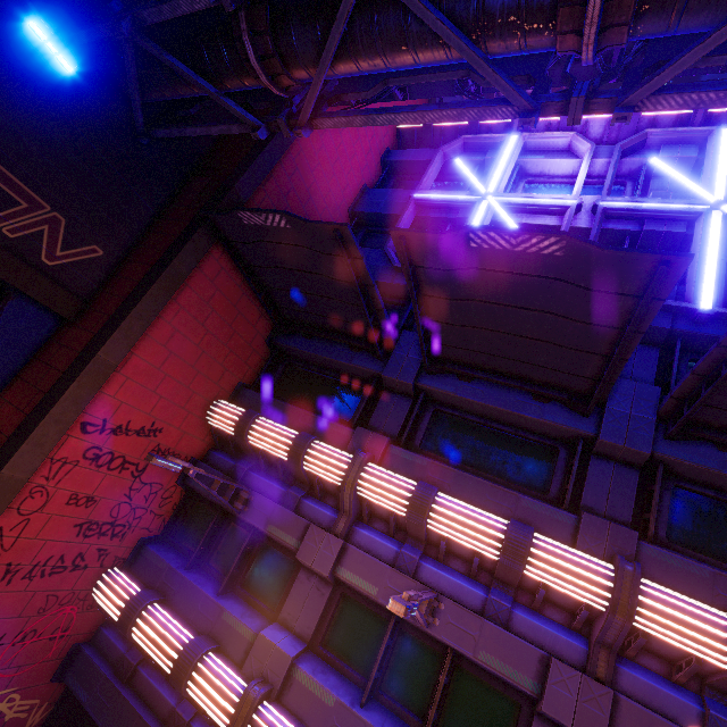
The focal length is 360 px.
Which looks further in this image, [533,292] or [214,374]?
[214,374]

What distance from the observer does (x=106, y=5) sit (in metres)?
7.91

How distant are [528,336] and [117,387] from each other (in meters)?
8.69

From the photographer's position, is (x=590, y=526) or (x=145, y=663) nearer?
(x=590, y=526)

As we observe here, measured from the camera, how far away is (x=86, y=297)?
859cm

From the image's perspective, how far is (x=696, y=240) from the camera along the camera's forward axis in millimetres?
8602

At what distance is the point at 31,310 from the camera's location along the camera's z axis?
7.98m

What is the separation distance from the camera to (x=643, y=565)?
6.34m

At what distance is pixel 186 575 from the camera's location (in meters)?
8.68

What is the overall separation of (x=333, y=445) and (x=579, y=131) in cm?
1318

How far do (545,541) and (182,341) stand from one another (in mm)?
8947

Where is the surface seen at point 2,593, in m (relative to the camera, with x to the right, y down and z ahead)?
(-6.93, 4.42, 6.99)

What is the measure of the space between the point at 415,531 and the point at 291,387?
571cm

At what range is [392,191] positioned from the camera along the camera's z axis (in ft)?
44.5

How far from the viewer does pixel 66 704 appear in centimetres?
848

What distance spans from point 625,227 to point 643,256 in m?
6.70

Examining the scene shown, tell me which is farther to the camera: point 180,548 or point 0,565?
point 180,548

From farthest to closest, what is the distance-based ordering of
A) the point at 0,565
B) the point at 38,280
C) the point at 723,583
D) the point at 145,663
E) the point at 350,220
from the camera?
the point at 350,220 → the point at 145,663 → the point at 38,280 → the point at 0,565 → the point at 723,583

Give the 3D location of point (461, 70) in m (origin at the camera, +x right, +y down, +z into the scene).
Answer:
(1.58, -4.71, 5.86)

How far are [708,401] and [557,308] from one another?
3.26m

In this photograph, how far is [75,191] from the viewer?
8.03 m

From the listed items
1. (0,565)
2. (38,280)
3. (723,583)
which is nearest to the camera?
(723,583)

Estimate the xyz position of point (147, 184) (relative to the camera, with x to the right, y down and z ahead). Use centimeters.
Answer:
(-558, -461, 938)
